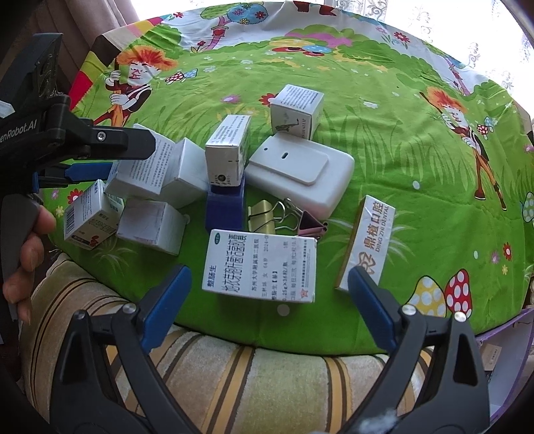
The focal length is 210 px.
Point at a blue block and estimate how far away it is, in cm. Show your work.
Position in the image: (225, 207)
Endpoints: (206, 204), (244, 204)
Size in pixels = 244 - 206 = 38 px
Real size ~ 2.9 cm
Depth = focal length * real size / size in pixels = 210 * 2.9 / 38 = 16.0 cm
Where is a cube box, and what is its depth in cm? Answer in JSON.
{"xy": [297, 110], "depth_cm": 16.4}
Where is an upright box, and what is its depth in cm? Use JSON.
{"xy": [229, 153], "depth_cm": 13.0}
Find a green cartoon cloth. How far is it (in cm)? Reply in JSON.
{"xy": [401, 167], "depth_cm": 18.4}
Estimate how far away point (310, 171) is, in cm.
15.6
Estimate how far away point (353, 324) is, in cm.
13.2
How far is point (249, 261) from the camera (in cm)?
11.8
